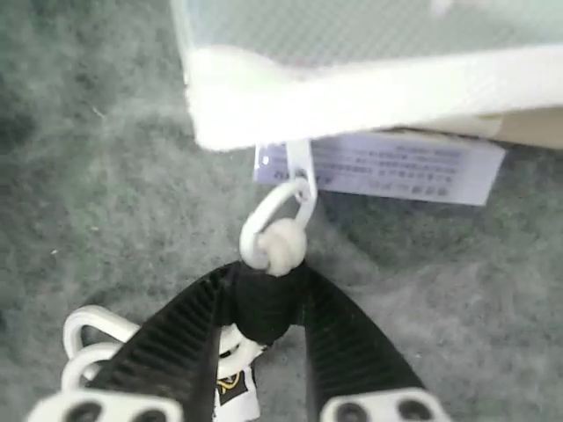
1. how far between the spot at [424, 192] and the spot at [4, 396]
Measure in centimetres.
I'd say 17.6cm.
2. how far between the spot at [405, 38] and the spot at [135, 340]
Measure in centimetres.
I'd say 9.6cm.
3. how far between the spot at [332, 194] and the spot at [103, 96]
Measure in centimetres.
I'd say 6.7cm.
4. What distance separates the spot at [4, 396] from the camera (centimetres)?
Roughly 15.6cm.
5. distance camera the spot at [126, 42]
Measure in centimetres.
Maybe 9.9cm.
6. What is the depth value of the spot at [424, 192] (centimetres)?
10.0cm or so.
